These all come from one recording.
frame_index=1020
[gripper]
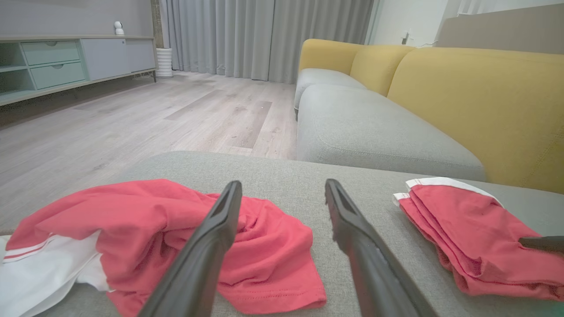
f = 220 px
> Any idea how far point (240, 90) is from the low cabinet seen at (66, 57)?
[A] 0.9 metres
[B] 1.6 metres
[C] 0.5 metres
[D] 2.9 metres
B
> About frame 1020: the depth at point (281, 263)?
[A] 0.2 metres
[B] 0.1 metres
A
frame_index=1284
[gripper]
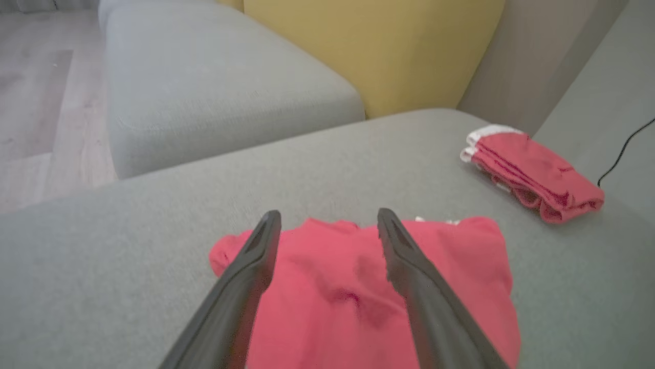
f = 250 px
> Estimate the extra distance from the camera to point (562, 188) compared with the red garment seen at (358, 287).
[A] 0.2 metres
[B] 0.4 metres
A
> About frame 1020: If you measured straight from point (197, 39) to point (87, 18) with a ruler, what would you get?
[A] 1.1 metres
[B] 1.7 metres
B
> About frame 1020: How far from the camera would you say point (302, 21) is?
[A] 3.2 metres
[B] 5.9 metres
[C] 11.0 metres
A
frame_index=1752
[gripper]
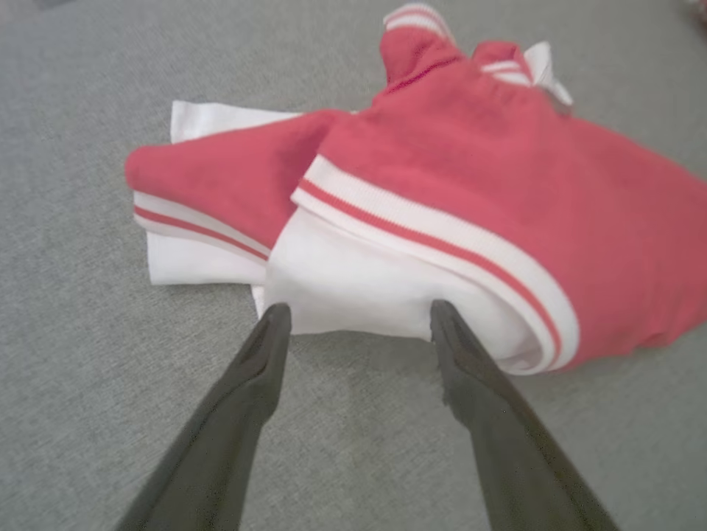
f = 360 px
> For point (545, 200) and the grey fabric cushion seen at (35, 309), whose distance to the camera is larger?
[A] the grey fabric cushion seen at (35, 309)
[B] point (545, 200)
A
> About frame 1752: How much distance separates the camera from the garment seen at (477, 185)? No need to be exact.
0.1 metres
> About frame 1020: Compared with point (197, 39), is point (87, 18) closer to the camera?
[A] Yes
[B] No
A
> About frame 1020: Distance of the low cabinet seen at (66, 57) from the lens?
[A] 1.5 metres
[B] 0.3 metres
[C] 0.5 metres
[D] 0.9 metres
A
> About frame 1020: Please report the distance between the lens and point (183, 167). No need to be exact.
0.4 metres
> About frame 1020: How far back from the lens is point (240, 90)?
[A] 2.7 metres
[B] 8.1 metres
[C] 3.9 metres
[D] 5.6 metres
A
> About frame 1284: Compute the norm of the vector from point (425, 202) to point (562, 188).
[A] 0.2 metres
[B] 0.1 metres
A
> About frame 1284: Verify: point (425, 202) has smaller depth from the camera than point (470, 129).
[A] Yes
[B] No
A
